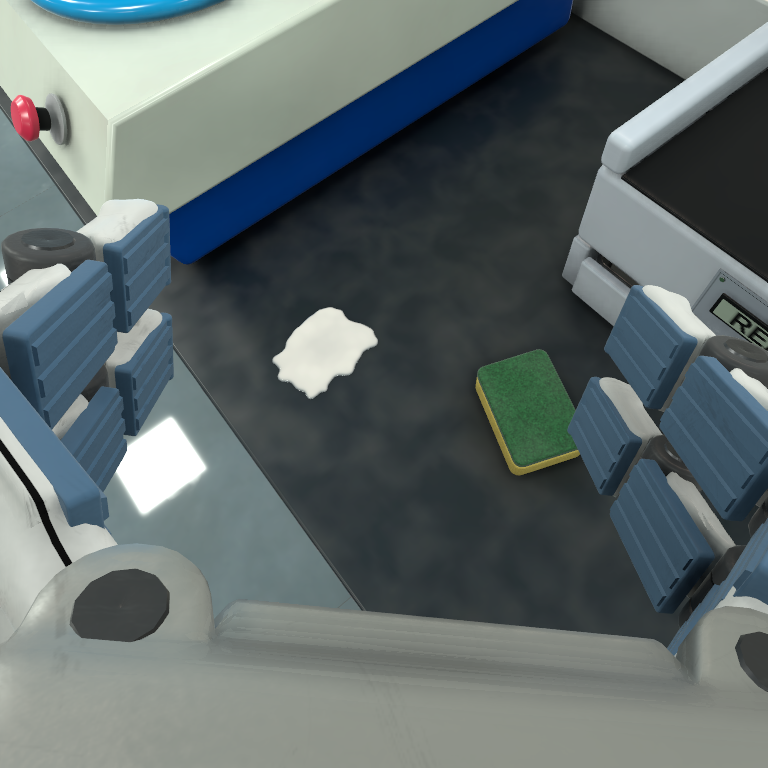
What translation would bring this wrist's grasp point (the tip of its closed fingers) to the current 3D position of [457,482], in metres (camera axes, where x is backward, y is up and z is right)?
(-0.346, -0.096, 0.061)

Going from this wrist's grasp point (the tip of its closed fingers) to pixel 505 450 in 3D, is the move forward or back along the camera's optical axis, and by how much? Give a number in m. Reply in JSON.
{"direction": "forward", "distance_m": 0.337}

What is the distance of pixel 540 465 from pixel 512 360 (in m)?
0.093

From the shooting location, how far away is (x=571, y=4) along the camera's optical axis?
27.08 inches

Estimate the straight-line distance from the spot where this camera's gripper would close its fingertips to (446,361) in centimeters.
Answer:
40.1

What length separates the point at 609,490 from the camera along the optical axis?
147 millimetres

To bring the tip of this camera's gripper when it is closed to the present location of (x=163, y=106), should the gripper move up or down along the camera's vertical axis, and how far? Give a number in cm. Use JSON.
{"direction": "up", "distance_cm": 20.3}

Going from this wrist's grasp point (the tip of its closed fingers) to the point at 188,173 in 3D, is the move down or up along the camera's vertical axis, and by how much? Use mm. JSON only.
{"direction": "up", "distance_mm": 172}

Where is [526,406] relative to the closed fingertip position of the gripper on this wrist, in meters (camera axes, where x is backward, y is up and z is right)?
(-0.336, -0.031, 0.117)

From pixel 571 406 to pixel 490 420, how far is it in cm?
6.9

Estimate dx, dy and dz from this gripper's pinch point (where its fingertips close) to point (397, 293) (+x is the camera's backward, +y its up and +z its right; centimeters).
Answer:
(-43.5, 8.0, 1.1)

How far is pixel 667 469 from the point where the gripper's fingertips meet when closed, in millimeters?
72

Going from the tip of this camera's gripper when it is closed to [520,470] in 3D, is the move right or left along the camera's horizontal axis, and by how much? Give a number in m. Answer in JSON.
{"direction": "right", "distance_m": 0.111}

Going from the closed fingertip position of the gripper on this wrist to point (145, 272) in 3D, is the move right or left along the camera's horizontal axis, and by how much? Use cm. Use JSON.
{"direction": "left", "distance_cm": 5.3}

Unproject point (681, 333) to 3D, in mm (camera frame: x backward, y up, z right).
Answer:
(-124, 11, 64)

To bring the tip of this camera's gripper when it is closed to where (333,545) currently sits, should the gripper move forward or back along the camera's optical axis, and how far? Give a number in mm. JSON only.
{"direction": "forward", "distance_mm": 332}

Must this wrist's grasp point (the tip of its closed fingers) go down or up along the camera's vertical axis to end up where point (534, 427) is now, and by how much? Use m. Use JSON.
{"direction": "down", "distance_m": 0.048}

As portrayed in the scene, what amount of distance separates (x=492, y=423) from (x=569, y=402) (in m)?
0.067

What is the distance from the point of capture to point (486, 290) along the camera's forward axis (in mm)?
576

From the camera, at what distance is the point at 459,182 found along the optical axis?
63.9 centimetres
